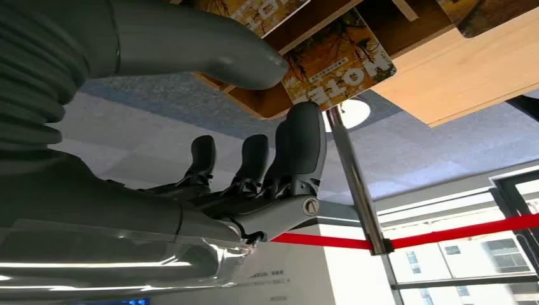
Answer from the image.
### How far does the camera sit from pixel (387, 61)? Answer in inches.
It's about 9.3 inches away.

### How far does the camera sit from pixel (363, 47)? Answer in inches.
It's about 9.8 inches away.

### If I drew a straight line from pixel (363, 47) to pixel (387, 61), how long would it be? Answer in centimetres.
Close to 2.6 centimetres.

